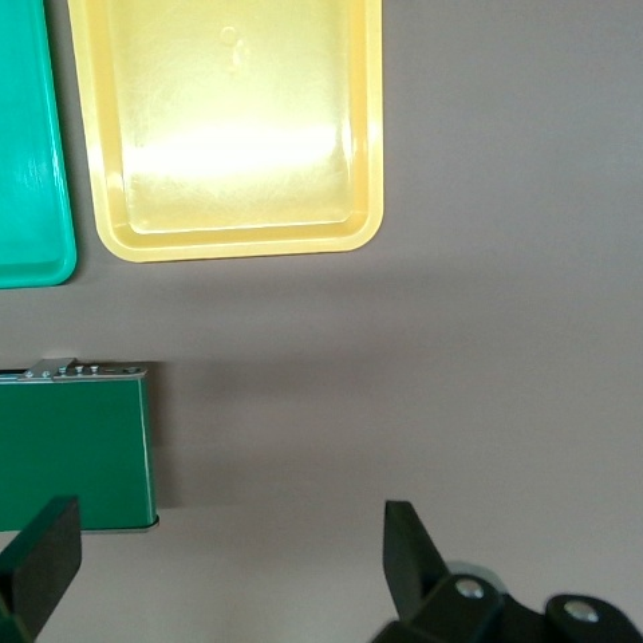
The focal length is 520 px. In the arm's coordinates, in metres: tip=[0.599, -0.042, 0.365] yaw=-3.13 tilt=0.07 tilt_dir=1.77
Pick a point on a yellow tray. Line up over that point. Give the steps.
Yellow tray: pixel (233, 113)
Going straight down, the gripper lands at: (251, 314)
Gap right in the image ≈ -0.012 m
Gap up in the image ≈ 0.191 m
Image right, in the arm's axes = (cos(yaw), sin(yaw)) = (cos(-3.13), sin(-3.13)) = (-1.000, -0.012)
Image up, in the arm's axes = (-sin(yaw), cos(yaw)) = (0.012, -1.000)
Move = gap right × image right + gap up × image up = -0.012 × (-1.000, -0.012) + 0.191 × (0.012, -1.000) = (0.014, -0.191) m
Goal = tip + move = (0.599, -0.042) + (0.014, -0.191) = (0.613, -0.233) m
Length of the move = √(0.014² + (-0.191)²) = 0.192 m
Already lined up (within 0.02 m)? 0.192 ≥ 0.02, so no
